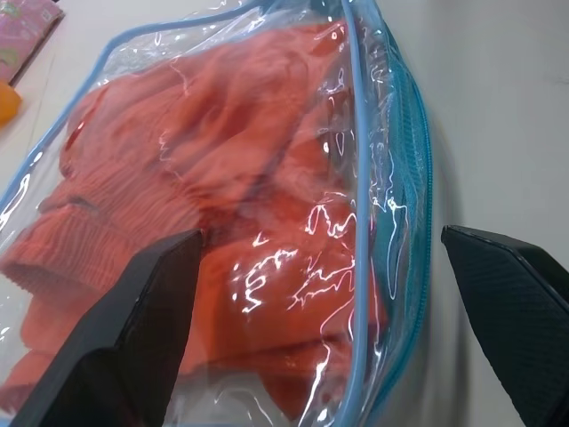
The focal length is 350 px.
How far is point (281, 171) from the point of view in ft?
0.38

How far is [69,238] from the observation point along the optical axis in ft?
0.37

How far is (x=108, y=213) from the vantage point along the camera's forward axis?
12.3 centimetres

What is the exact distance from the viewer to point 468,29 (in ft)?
0.57

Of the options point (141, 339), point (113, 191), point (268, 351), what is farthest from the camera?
point (113, 191)

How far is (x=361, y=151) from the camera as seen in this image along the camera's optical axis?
0.360ft

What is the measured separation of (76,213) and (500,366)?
0.13 m

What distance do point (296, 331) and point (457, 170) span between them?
90mm

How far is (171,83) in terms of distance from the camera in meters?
0.15

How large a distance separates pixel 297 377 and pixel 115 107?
0.449 ft

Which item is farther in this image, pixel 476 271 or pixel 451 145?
pixel 451 145

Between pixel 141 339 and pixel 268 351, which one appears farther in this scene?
pixel 268 351

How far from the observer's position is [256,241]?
0.11m

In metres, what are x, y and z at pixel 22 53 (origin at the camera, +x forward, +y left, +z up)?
(0.422, 0.321, 0.199)

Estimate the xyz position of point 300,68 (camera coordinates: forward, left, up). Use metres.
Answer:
(0.138, -0.006, 0.058)

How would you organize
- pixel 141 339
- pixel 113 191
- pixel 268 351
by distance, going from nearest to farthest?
pixel 141 339, pixel 268 351, pixel 113 191

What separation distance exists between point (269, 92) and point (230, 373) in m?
0.10

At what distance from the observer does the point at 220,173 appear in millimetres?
122

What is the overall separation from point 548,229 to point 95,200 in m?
0.15

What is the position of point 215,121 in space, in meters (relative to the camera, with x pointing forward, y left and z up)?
(0.134, 0.027, 0.036)

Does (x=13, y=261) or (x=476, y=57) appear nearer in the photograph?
(x=13, y=261)

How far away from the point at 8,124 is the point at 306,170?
0.43 metres

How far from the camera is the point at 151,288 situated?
0.07m
